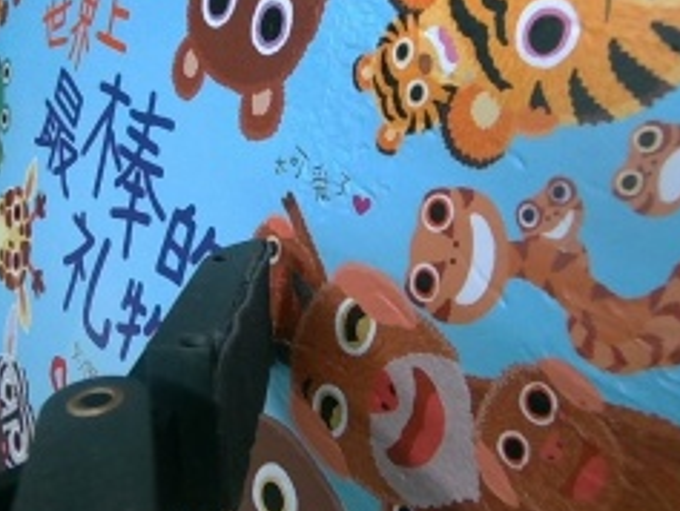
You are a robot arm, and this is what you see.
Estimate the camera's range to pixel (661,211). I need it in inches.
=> 2.5 in
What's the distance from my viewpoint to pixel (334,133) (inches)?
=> 3.6 in
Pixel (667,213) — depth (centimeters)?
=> 6.2 cm
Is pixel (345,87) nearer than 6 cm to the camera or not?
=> No
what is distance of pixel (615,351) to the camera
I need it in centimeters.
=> 6.6 cm
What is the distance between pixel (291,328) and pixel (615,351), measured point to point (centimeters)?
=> 5.1 cm
